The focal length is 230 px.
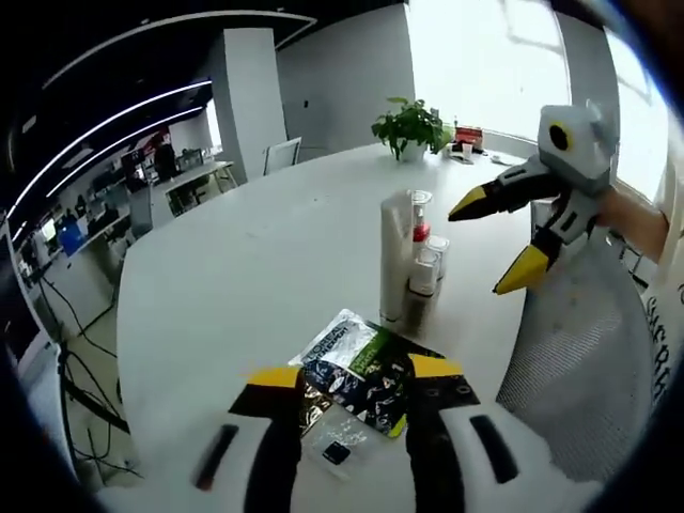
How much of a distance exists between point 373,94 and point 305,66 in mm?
1240

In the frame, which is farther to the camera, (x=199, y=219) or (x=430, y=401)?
(x=199, y=219)

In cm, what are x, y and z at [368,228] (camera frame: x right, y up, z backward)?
(4.9, 6.3, -51.6)

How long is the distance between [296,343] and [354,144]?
296.7 centimetres

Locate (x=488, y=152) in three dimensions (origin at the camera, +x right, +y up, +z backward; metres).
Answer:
(1.107, 0.806, -1.369)

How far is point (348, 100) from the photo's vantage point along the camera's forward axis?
7.961 ft

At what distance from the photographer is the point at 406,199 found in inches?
7.92

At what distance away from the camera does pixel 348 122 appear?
8.585 feet

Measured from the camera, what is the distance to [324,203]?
2.193ft

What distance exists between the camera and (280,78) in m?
2.699

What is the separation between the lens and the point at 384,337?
0.278 metres

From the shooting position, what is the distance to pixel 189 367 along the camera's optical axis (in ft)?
0.809

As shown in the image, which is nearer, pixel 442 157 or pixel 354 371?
pixel 354 371

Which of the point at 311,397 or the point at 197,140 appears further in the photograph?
the point at 197,140

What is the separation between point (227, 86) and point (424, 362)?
120.70 inches

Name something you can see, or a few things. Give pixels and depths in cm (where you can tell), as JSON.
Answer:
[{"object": "potted plant", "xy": [412, 126], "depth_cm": 87.5}, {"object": "dark green sachet", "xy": [358, 374], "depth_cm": 23.8}, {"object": "white round table", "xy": [246, 278], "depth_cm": 40.9}, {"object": "tall white tube", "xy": [395, 257], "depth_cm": 20.6}, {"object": "red-collared glass bottle", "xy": [420, 230]}]

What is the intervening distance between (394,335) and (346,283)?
0.418ft

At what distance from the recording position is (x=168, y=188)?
1.679 m
